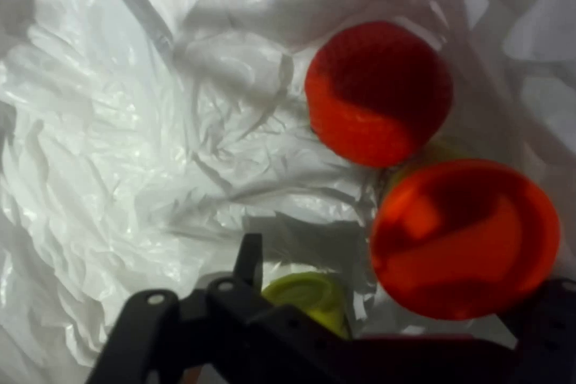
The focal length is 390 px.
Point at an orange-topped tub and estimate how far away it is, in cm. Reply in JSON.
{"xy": [463, 239], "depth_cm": 11.4}
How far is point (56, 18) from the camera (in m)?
0.135
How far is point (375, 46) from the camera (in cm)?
10.8
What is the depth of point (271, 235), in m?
0.170
